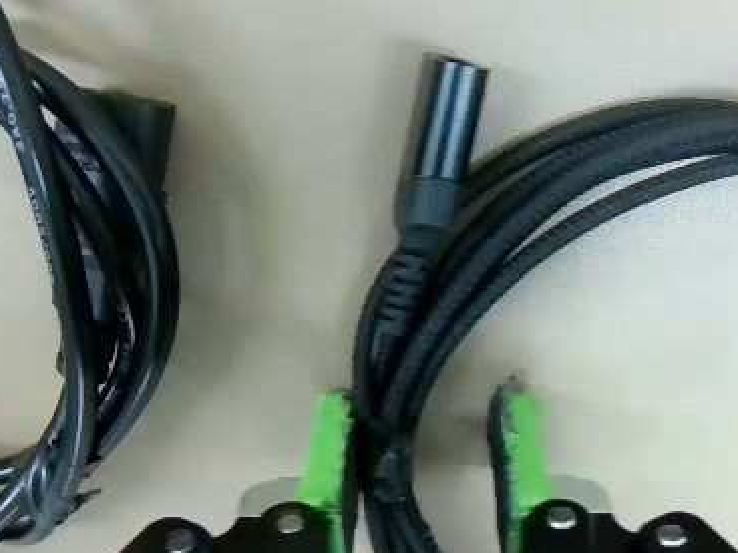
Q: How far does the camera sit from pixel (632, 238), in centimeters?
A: 14.5 centimeters.
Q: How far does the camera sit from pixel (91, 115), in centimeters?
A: 12.1 centimeters.
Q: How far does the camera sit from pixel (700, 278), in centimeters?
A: 14.8 centimeters.
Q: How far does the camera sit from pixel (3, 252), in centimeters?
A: 15.5 centimeters.
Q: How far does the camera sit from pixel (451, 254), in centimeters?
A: 14.3 centimeters.
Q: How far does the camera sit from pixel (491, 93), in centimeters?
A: 13.7 centimeters.
